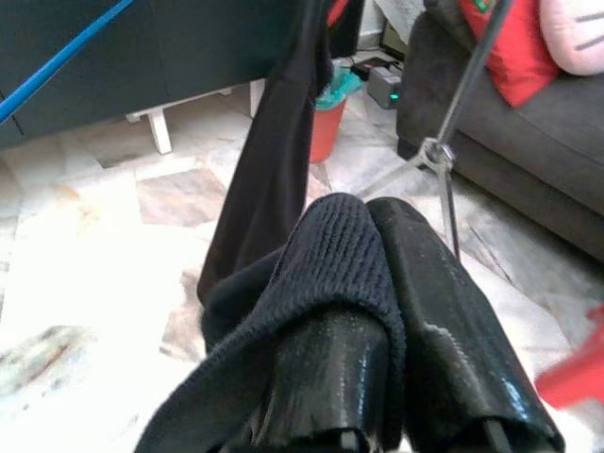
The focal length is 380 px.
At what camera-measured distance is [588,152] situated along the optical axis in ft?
2.79

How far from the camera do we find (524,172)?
998 millimetres

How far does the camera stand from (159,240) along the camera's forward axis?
0.99 meters

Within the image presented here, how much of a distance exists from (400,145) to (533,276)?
22.30 inches

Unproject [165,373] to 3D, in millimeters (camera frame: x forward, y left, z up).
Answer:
(761, 277, -304)

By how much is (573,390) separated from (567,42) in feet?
2.32

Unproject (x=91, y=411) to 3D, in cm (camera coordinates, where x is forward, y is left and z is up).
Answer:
(70.3, 39.5, -35.1)

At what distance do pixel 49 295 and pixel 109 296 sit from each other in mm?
130

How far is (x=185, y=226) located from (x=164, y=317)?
0.28m

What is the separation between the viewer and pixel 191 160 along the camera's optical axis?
4.009ft

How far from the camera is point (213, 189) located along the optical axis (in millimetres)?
1140

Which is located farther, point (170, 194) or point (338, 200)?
point (170, 194)

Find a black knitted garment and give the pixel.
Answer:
(282, 310)

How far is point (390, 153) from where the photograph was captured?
4.354ft

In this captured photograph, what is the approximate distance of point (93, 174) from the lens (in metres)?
1.15

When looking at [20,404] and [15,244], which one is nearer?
[20,404]

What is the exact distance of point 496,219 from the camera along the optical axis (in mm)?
1143

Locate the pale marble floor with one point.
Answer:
(84, 246)
